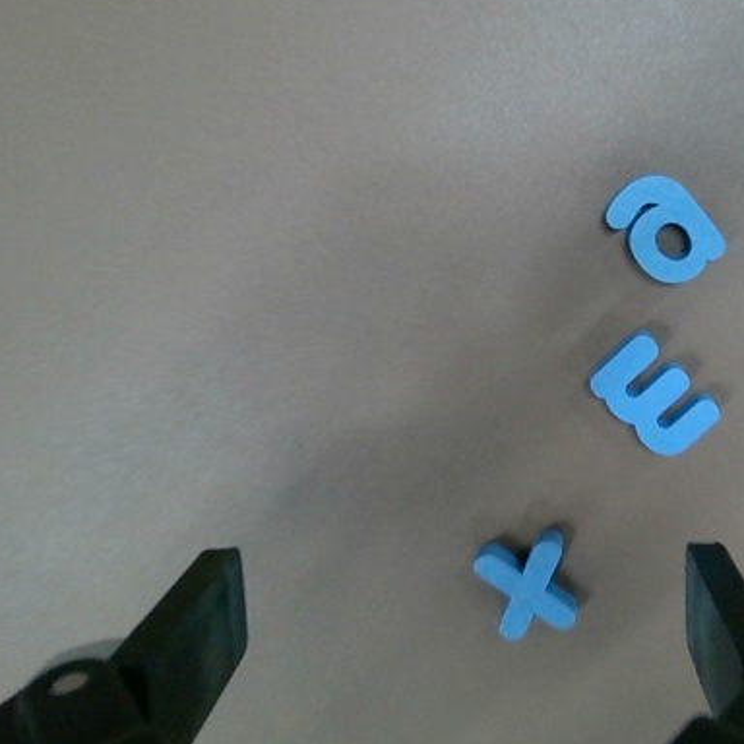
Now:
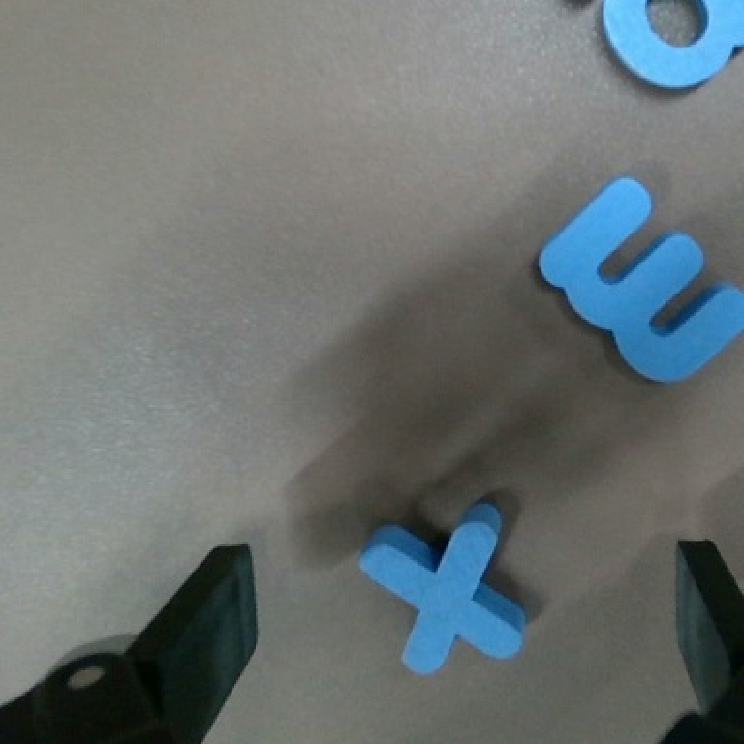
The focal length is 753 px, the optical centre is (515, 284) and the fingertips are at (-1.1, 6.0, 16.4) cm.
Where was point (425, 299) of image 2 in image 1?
[518, 402]
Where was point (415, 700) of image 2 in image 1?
[508, 657]
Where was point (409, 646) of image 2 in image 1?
[504, 621]
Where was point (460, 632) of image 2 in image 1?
[536, 612]
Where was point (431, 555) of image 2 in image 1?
[519, 562]
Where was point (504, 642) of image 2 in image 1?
[565, 619]
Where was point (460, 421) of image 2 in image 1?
[536, 477]
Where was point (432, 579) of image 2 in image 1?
[519, 578]
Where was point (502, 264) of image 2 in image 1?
[567, 381]
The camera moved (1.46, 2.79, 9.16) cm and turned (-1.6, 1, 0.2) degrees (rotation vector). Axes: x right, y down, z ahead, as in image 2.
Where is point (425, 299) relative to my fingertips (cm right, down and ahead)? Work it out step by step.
Same point in image 1: (518, 402)
Lens distortion: small
With the camera's turn undone = (518, 402) rotated by (1.6, -1, -0.2) degrees = (505, 381)
Shift in y = 381 − 299 = 82 px
Pixels from centre = 381 − 284 = 97 px
Depth = (focal length × move down − pixels from centre × move ahead) ÷ shift = (753 × 2.79 − 97 × 9.16) ÷ 82 = (2100.87 − 888.52) ÷ 82 = 1212.35 ÷ 82 = 14.8 cm
Right of the camera = (x − centre x) × depth ÷ focal length = (425 − 515) × 14.8 ÷ 753 = -1.8 cm
Down from the camera = (y − centre y) × depth ÷ focal length = (299 − 284) × 14.8 ÷ 753 = 0.3 cm
Offset = (right, down, depth) − fingertips = (-1.8, 0.3, 14.8) − (-1.1, 6.0, 16.4) = (-0.7, -5.7, -1.6) cm
Would the fingertips close on that exact spot? no
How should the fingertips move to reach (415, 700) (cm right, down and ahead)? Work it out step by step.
Same point in image 1: (508, 657)
Lens distortion: small
With the camera's turn undone = (508, 657) rotated by (1.6, -1, -0.2) degrees = (496, 631)
Shift in x = 496 − 415 = 81 px
Pixels from centre = 496 − 515 = -19 px
Depth = (focal length × move right − pixels from centre × move ahead) ÷ shift = (753 × 1.46 − (-19) × 9.16) ÷ 81 = (1099.38 − (-174.04)) ÷ 81 = 1273.42 ÷ 81 = 15.7 cm
Right of the camera = (x − centre x) × depth ÷ focal length = (415 − 515) × 15.7 ÷ 753 = -2.1 cm
Down from the camera = (y − centre y) × depth ÷ focal length = (700 − 284) × 15.7 ÷ 753 = 8.7 cm
Offset = (right, down, depth) − fingertips = (-2.1, 8.7, 15.7) − (-1.1, 6.0, 16.4) = (-1.0, 2.7, -0.7) cm
Would the fingertips close on that exact spot? no
